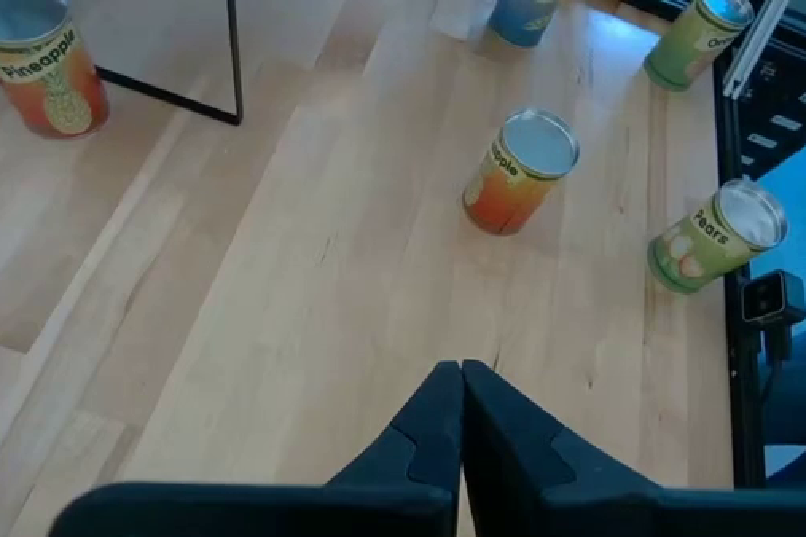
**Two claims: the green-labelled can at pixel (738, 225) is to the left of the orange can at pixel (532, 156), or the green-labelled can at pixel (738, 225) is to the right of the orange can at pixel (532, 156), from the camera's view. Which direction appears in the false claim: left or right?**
Left

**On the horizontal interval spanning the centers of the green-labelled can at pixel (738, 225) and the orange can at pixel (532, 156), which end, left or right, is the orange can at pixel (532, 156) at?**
Left

